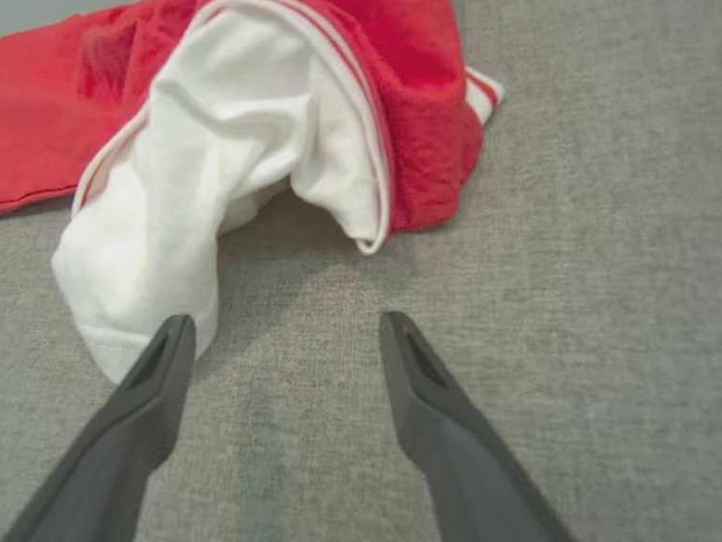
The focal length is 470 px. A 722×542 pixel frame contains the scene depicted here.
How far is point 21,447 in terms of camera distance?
128 mm

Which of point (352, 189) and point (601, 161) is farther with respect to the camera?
point (601, 161)

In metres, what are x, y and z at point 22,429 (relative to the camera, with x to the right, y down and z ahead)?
(-0.108, 0.051, 0.130)

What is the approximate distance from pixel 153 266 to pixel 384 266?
6.0 cm

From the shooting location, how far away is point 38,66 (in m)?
0.231

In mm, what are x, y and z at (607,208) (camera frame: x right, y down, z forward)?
(57, -15, 123)

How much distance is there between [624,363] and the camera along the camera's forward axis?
10.4cm

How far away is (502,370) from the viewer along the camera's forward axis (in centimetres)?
10.8

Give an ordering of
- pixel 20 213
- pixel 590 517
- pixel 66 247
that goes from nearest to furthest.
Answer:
1. pixel 590 517
2. pixel 66 247
3. pixel 20 213

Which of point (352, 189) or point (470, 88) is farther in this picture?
point (470, 88)

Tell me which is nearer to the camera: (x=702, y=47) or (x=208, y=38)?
(x=208, y=38)

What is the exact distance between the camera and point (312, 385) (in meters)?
0.116

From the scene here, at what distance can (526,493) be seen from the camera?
6.9cm

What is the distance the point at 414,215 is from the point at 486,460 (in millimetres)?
68

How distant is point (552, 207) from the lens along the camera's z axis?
12.6 cm

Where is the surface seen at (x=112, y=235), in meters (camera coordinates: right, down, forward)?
(-0.064, -0.009, 0.111)

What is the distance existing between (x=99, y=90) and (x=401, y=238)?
157 millimetres

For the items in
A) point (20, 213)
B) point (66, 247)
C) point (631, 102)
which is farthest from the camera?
point (20, 213)

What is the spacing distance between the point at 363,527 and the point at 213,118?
3.71 inches

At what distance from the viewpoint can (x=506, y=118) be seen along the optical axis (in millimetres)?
145

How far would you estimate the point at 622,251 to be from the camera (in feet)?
0.382

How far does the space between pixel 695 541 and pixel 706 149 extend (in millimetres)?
88

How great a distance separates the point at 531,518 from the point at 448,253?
72mm
